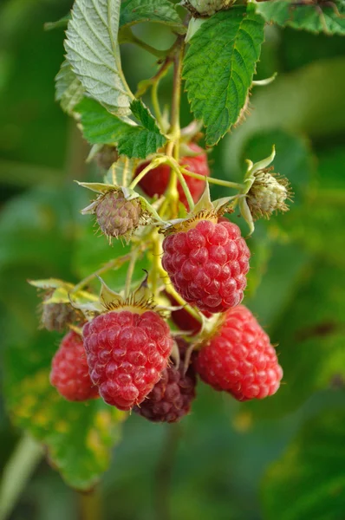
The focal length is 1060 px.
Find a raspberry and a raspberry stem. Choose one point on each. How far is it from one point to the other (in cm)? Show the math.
Raspberry: at (126, 354), depth ≈ 23.1 cm
Raspberry stem: at (213, 179), depth ≈ 23.3 cm
Offset across the image ≈ 4.3 cm
Depth offset = 23.3 - 23.1 = 0.2 cm
Total distance = √(offset across the image² + depth offset²) = √(4.3² + 0.2²) = 4.3 cm
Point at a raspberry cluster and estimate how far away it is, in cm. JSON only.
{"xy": [145, 334], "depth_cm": 23.2}
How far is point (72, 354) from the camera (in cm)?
25.1
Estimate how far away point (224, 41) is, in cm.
22.4
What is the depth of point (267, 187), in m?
0.23
